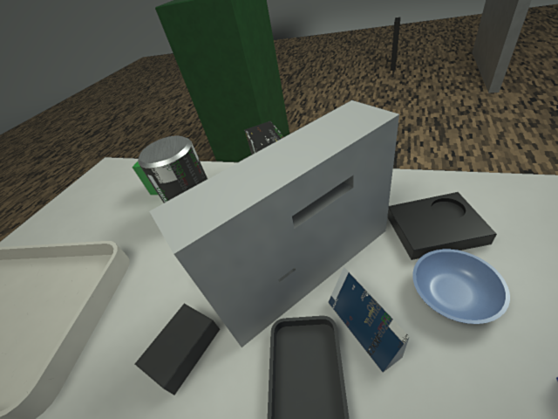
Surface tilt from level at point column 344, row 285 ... 64 deg
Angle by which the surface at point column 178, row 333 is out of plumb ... 90 deg
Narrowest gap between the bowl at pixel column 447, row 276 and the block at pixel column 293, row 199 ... 57 millimeters
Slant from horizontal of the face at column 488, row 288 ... 45 deg
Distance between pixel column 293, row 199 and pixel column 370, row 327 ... 136 millimeters
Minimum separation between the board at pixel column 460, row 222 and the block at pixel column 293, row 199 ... 10 millimeters
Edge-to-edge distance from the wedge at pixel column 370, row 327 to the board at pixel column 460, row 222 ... 83 millimeters
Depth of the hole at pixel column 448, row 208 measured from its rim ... 6 millimeters
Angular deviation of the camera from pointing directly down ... 47 deg
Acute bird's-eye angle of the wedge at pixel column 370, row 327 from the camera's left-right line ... 61 deg
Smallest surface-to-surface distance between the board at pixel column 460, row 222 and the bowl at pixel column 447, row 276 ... 7 millimeters
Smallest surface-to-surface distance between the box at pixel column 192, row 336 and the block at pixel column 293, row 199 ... 8 millimeters
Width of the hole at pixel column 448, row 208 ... 36 millimeters
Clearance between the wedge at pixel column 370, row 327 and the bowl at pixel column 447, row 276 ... 45 millimeters
